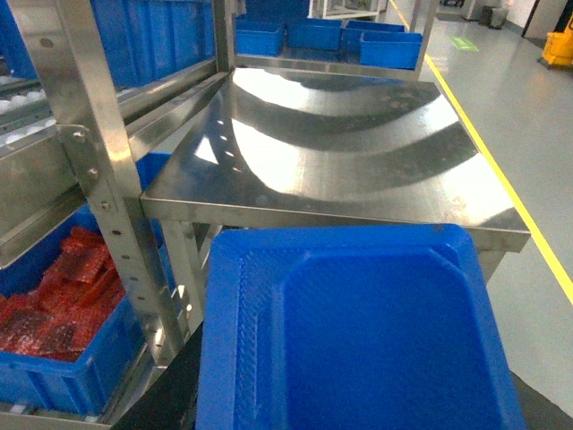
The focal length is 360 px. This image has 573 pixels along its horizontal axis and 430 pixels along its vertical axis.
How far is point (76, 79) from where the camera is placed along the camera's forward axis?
1.180 ft

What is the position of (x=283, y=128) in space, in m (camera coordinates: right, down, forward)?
(-0.025, -0.188, 0.710)

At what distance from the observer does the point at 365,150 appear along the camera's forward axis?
65.4 cm

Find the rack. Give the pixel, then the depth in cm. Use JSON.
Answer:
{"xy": [81, 162], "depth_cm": 42.1}

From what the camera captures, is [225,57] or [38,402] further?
[225,57]

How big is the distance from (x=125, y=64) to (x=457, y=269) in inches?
31.71

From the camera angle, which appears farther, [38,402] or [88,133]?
[38,402]

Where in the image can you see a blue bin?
[359,331]

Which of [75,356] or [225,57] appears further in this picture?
[225,57]

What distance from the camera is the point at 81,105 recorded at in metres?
0.38

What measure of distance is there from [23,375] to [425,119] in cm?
89.4

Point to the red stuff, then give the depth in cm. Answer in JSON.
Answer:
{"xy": [62, 296], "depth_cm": 81.4}

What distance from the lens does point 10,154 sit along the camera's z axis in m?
0.34

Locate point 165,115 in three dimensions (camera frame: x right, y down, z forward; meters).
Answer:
(-0.217, -0.182, 0.598)

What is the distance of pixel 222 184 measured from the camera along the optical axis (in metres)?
0.54

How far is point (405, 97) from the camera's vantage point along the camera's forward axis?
2.850 feet

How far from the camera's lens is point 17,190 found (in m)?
0.36

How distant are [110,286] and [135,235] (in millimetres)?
449

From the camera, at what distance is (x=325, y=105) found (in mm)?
810

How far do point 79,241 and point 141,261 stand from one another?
0.55 meters
